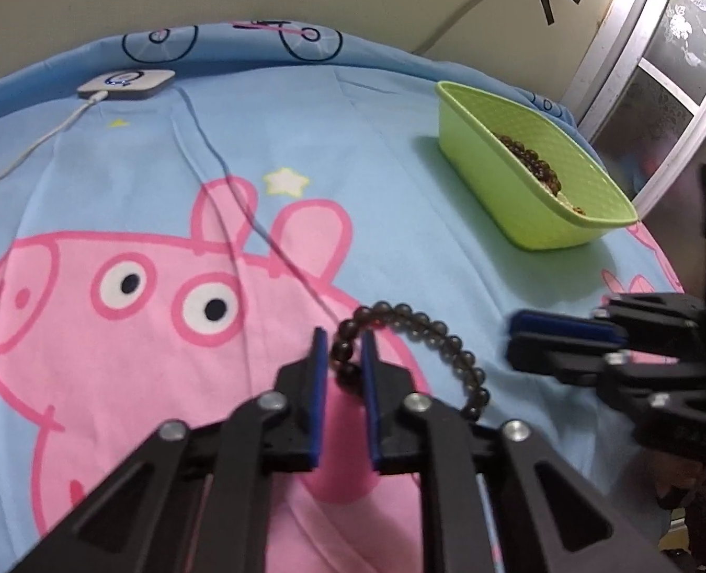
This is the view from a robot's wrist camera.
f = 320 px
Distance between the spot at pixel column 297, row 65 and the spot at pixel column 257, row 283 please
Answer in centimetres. ~26.1cm
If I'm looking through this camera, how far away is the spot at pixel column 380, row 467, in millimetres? 70mm.
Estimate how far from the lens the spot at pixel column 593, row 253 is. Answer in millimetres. I'd estimate 238mm.
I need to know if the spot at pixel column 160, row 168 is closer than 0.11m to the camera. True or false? false
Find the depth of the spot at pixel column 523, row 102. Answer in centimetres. About 40.3cm.
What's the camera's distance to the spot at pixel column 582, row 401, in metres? 0.145m or so.
